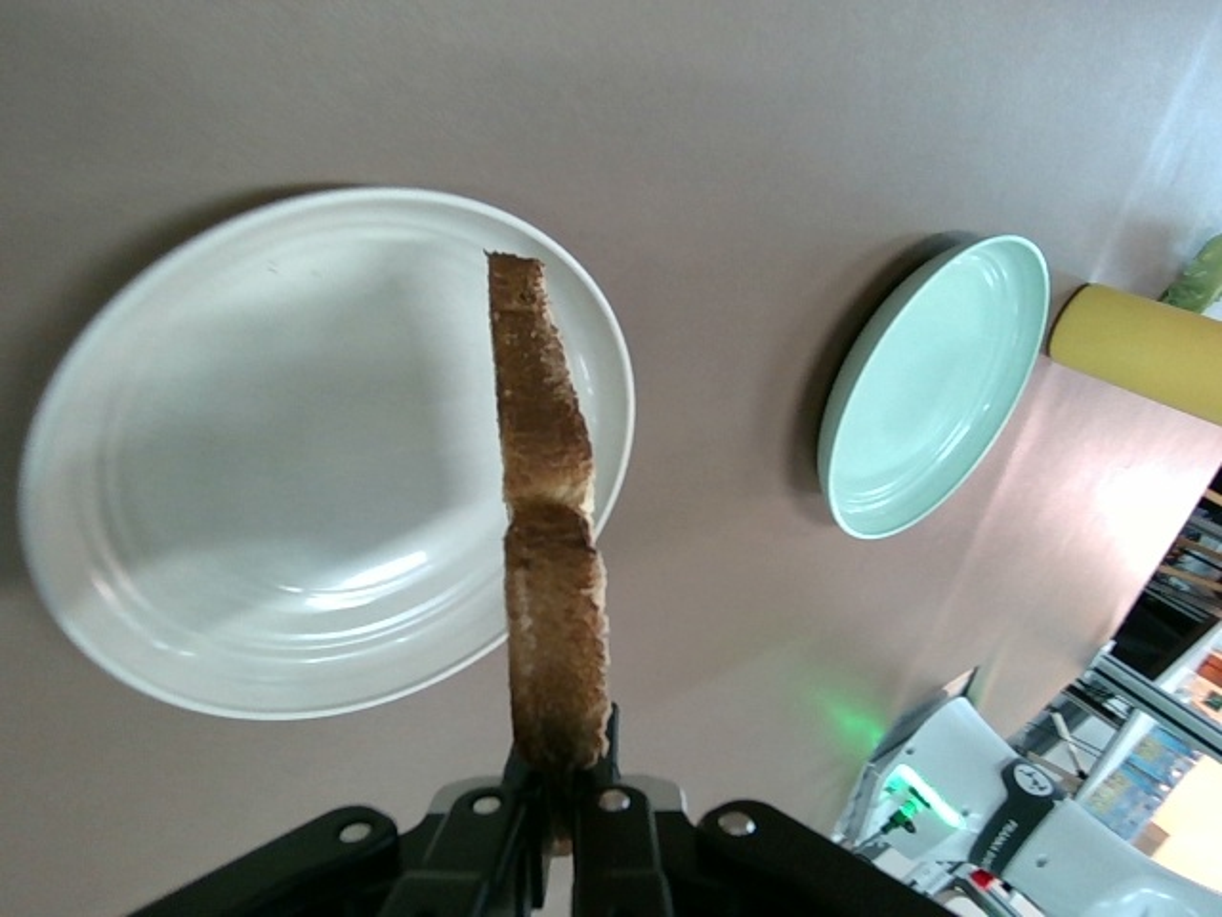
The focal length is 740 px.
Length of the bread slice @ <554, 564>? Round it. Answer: Along its longest axis, the bread slice @ <554, 564> measures 11 cm.
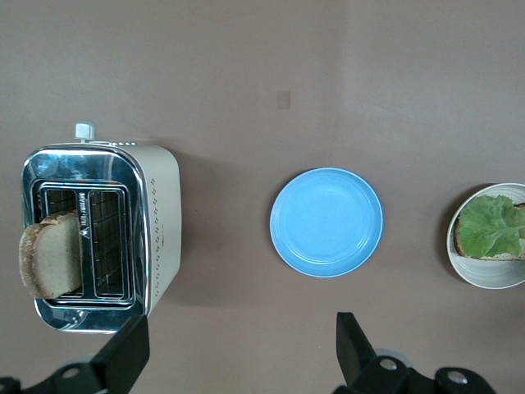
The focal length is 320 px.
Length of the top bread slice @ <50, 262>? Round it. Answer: Along its longest axis, the top bread slice @ <50, 262> measures 10 cm.
